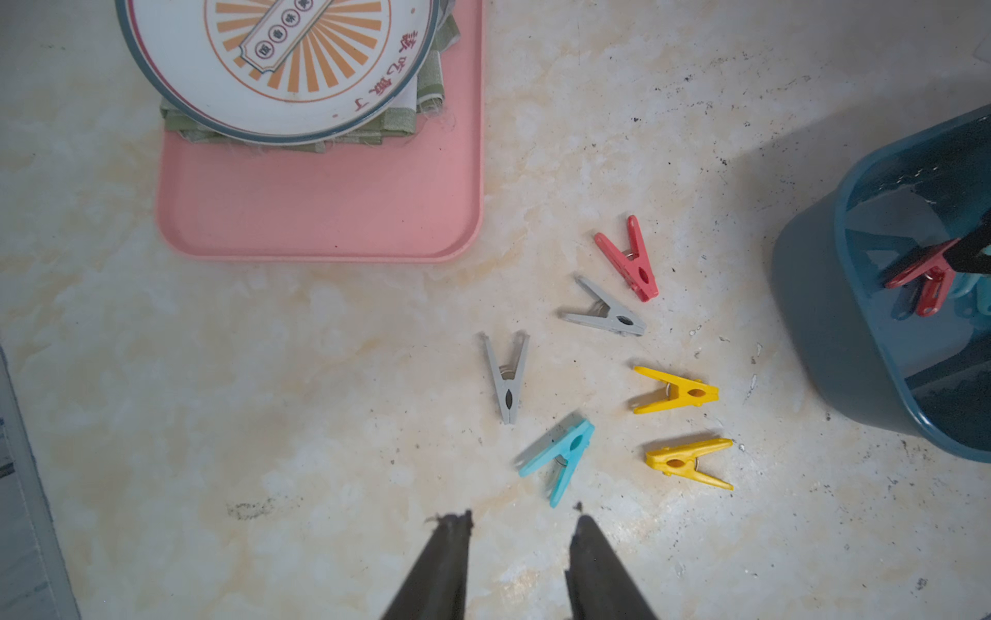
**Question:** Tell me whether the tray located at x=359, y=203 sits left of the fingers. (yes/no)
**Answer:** Yes.

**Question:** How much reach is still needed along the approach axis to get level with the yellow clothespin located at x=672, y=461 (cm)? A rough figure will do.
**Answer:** About 10 cm along the axis.

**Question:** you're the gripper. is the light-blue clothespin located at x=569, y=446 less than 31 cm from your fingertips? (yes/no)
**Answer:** Yes.

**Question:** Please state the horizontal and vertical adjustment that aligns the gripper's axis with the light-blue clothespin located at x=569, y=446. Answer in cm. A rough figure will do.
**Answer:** Shift 4 cm right and 8 cm down.

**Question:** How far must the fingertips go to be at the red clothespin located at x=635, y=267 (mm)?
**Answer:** It's 185 mm.

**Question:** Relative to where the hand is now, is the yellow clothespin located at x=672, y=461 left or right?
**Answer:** It's right for the yellow clothespin located at x=672, y=461.

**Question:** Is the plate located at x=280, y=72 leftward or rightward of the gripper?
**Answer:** Left, judging by the image.

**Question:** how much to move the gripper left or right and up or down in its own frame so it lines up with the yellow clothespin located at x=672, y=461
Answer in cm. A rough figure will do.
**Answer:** Move the gripper 11 cm right and 9 cm down.

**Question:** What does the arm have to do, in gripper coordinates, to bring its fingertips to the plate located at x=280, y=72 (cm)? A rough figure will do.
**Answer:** Using the gripper's own axes, the move from the fingertips to the plate located at x=280, y=72 is 15 cm left, 13 cm up and 22 cm forward.

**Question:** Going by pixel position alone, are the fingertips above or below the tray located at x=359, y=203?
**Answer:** The fingertips appear below the tray located at x=359, y=203 in the camera image.

